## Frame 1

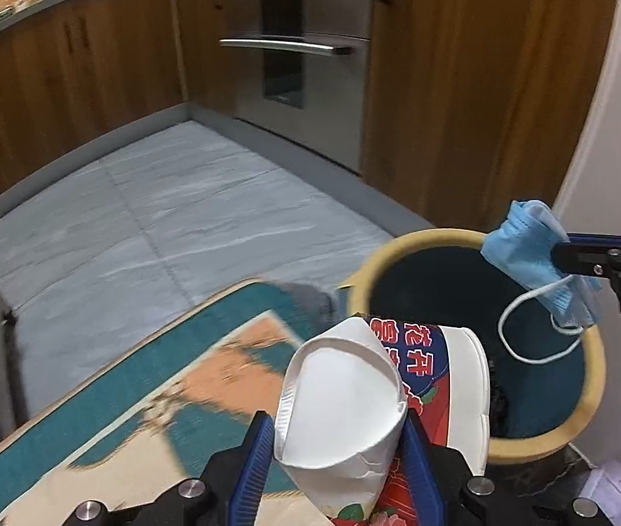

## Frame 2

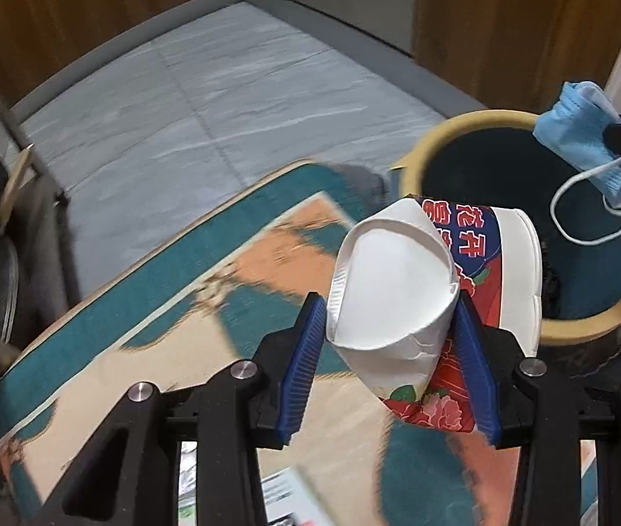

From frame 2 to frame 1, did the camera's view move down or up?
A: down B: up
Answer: B
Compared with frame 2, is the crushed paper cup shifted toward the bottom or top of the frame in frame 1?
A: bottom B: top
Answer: A
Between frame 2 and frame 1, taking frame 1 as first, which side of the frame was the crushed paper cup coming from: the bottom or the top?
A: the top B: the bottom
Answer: B
